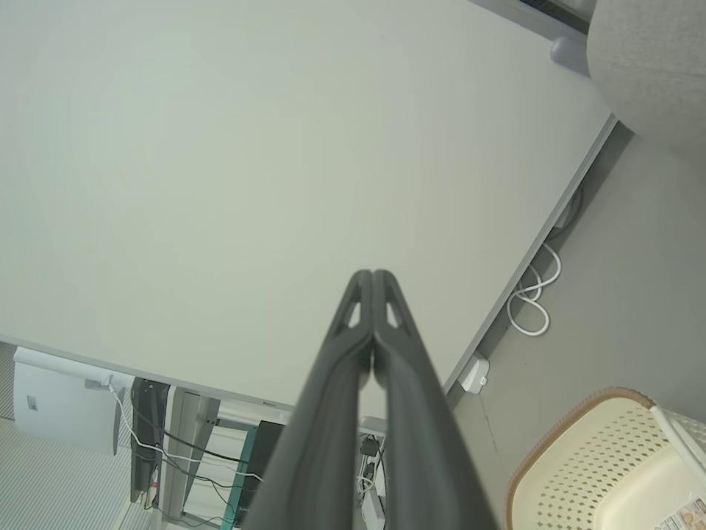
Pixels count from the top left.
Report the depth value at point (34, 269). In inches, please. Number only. 30.3
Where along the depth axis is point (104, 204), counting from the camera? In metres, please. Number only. 0.698
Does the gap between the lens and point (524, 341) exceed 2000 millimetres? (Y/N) N
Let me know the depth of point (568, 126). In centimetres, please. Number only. 61.5
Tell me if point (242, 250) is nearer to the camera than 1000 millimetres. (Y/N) Y
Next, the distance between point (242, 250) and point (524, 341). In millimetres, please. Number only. 644
